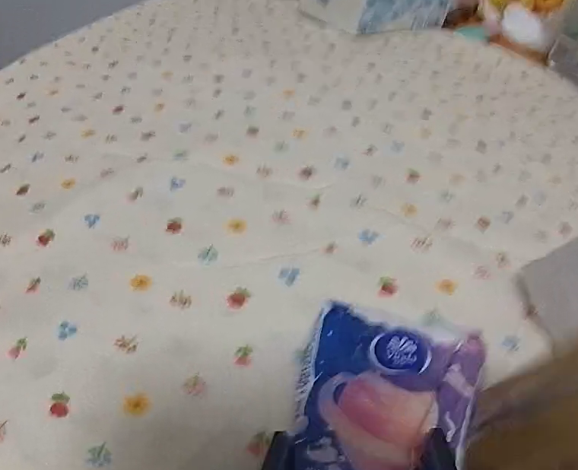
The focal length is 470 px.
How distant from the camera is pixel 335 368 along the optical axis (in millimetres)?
125

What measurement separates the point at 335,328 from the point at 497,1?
68.7cm

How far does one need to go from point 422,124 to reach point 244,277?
17.6 centimetres

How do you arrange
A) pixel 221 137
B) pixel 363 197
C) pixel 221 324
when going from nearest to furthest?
1. pixel 221 324
2. pixel 363 197
3. pixel 221 137

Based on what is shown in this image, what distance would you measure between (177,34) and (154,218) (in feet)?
0.834

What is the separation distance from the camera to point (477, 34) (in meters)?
0.497

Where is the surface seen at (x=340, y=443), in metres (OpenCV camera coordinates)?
(0.012, 0.052, 0.109)

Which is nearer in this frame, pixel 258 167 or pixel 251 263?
pixel 251 263

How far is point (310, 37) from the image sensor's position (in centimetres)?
39.7

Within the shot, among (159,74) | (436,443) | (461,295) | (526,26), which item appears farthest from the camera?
(526,26)

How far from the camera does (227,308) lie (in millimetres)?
162

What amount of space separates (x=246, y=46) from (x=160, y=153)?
17.2 centimetres

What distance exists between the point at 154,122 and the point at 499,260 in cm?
19.5

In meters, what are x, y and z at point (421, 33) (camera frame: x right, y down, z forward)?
(0.130, -0.218, 0.449)

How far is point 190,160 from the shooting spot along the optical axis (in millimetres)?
227

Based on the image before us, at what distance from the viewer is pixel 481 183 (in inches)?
9.61

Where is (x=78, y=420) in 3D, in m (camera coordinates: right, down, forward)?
(-0.066, 0.052, 0.124)

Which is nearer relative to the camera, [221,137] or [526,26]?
[221,137]

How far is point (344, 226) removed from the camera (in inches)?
7.90

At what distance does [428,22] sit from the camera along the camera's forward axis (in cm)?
45.6

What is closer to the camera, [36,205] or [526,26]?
[36,205]

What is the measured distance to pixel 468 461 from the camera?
0.117 m

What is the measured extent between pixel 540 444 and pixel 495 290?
0.090m
